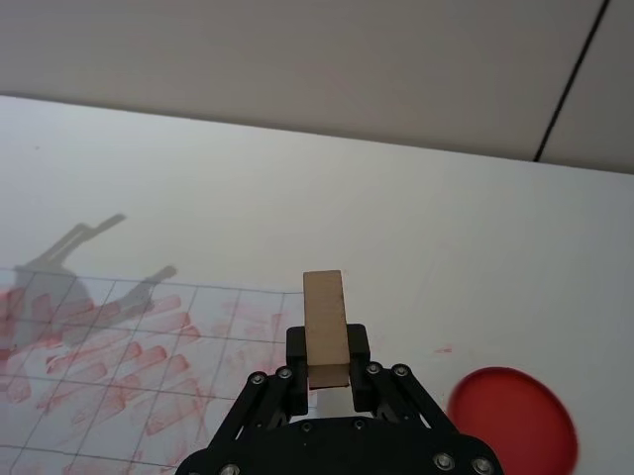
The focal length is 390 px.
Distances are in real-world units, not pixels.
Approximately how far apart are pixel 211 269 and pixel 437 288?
0.172 m

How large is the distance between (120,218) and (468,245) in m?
0.293

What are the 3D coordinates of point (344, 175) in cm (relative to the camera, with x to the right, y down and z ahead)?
(2.8, -5.7, 35.9)

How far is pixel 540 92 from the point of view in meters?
0.318

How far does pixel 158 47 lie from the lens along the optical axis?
39.1 cm

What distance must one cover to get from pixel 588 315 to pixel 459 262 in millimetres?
90

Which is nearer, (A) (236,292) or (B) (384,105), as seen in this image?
(A) (236,292)

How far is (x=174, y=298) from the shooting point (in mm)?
293

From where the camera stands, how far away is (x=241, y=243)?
0.318 meters

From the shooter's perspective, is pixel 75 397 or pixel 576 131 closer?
pixel 75 397

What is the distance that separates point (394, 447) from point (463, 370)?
0.544 ft

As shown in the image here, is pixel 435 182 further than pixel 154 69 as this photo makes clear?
No

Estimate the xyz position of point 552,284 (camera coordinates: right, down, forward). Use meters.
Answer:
(0.171, 0.033, 0.276)

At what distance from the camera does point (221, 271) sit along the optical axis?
30.4 centimetres

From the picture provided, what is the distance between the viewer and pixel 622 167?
34.1 cm

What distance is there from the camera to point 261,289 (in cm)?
29.3

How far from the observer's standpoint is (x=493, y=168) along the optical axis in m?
0.348

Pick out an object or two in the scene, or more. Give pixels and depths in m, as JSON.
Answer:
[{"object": "stamp", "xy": [325, 327], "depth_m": 0.163}, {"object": "round red disc", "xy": [510, 426], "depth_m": 0.220}, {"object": "paper", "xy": [99, 347], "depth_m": 0.271}]
